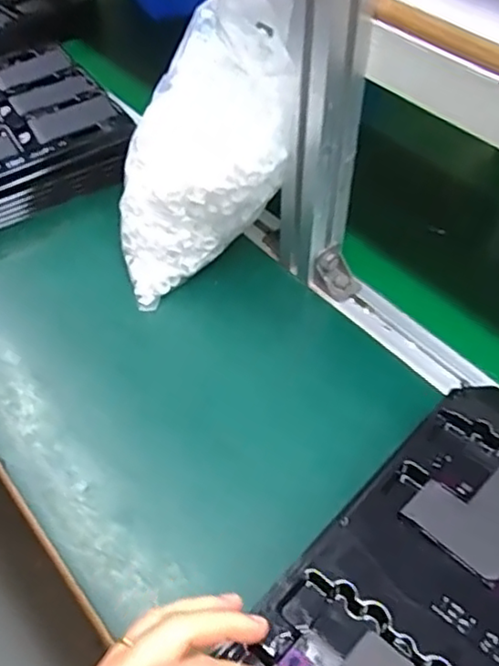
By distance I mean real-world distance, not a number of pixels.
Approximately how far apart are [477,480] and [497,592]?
0.222ft

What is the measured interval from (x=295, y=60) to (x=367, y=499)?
0.296m

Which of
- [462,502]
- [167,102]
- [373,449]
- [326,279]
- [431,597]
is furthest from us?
[326,279]

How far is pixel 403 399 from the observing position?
1.581 feet

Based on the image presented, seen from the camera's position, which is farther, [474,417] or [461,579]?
[474,417]

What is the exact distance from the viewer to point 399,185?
75.3cm

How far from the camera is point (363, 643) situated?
31.4 cm

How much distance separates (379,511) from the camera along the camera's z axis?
35.7 cm

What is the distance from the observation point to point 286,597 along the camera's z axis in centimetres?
32.7

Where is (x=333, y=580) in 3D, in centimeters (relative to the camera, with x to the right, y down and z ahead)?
(4.5, 13.2, 33.0)

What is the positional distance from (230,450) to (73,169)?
0.342m

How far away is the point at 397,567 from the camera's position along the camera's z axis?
13.18 inches

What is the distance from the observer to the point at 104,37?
3.596 ft

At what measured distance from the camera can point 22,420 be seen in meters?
0.467

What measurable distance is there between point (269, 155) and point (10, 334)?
0.855ft

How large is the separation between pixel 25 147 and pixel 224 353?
29.6 centimetres

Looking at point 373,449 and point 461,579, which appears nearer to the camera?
point 461,579

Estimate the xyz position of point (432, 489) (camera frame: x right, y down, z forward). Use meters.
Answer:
(0.108, 0.092, 0.368)

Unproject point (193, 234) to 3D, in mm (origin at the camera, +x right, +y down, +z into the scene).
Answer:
(-46, -81, 519)

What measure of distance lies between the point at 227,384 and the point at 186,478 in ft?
0.287

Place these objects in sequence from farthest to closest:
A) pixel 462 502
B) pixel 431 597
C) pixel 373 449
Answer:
1. pixel 373 449
2. pixel 462 502
3. pixel 431 597

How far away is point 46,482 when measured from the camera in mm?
434

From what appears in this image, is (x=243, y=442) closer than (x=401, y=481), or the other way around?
(x=401, y=481)
